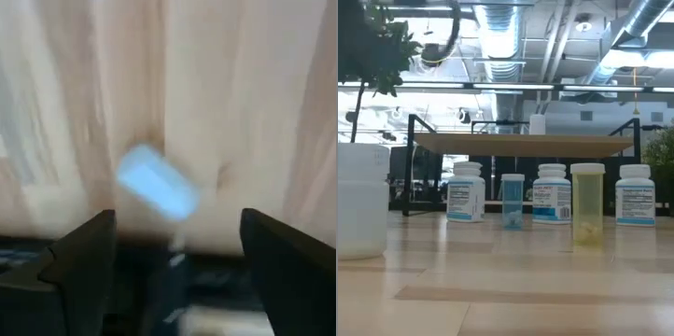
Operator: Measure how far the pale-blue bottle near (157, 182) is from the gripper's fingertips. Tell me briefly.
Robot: approx 119 mm
